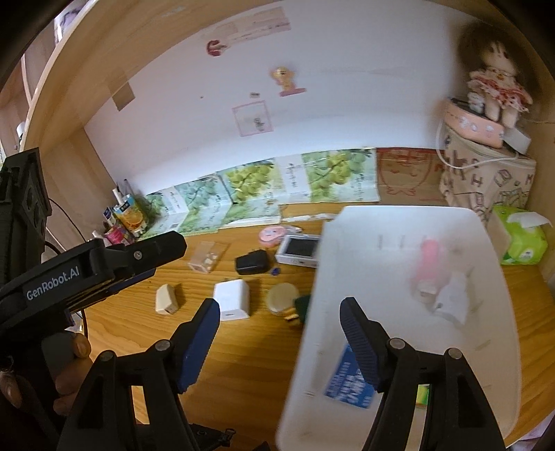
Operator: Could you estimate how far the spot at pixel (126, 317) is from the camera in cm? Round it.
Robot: 38
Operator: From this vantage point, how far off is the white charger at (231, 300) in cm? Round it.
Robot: 31
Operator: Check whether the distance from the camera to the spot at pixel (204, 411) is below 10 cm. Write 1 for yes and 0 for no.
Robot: 0
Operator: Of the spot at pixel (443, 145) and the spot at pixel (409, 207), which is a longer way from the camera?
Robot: spot at pixel (443, 145)
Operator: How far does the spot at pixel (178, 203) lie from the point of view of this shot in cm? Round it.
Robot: 59
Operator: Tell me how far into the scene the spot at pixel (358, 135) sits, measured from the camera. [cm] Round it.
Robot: 36
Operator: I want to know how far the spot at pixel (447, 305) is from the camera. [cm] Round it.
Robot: 21
